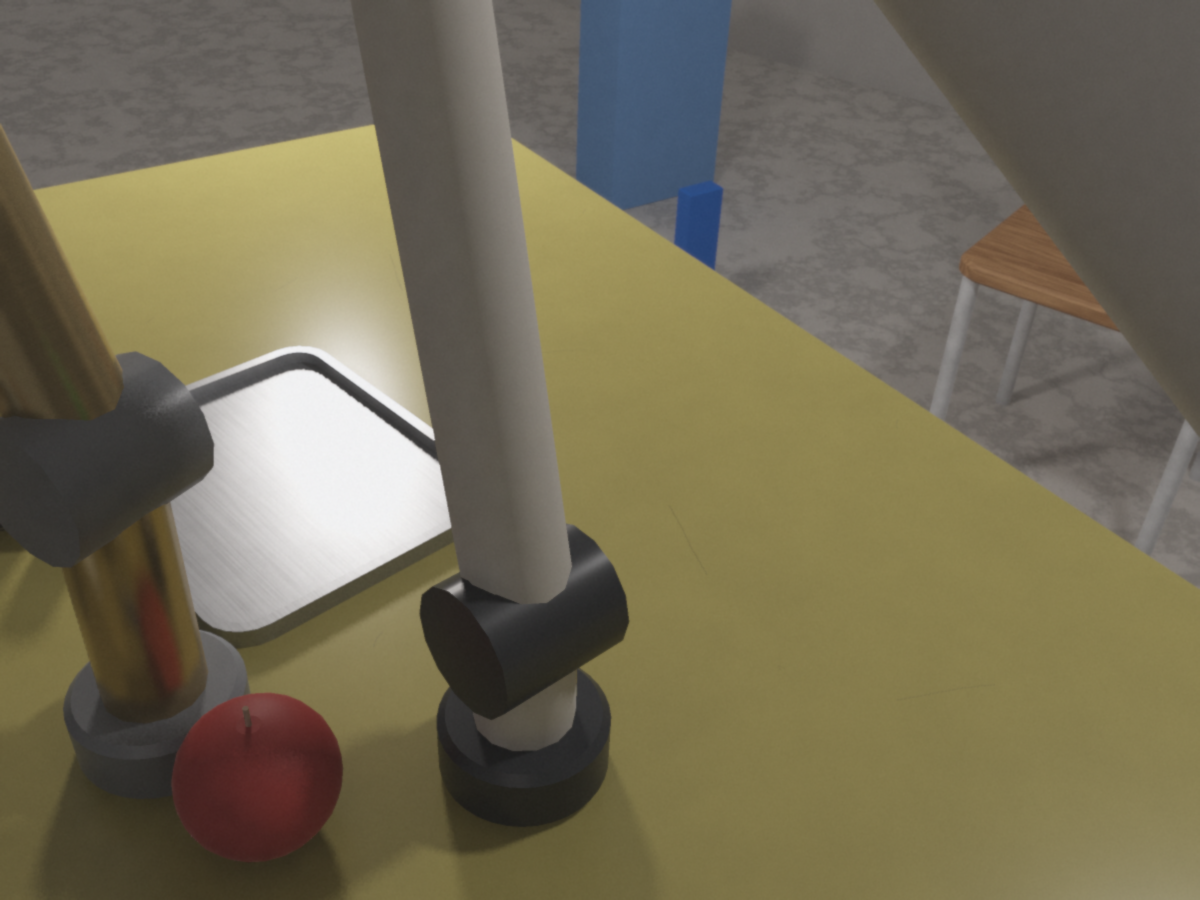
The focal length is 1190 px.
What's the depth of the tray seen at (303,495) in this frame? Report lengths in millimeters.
roughly 713 millimetres
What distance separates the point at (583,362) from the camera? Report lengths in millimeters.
roughly 852 millimetres
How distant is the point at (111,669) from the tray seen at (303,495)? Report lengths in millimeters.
roughly 217 millimetres
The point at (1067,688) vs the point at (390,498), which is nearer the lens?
the point at (1067,688)
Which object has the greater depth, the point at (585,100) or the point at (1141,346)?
the point at (585,100)
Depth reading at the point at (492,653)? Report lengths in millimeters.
roughly 468 millimetres
